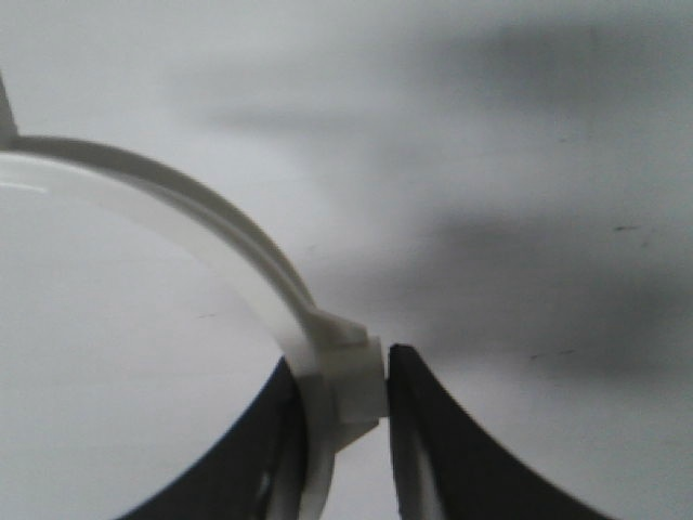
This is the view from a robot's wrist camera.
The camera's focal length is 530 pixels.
point [680, 125] camera distance (cm): 17.5
depth order point [645, 243] vs point [108, 167] - farther: point [645, 243]
closest to lens, point [633, 202] or point [280, 436]: point [280, 436]
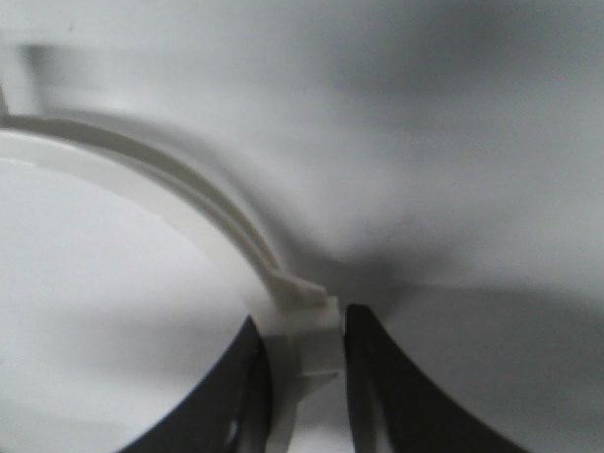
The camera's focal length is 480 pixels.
point [345, 75] camera distance (cm): 11.3
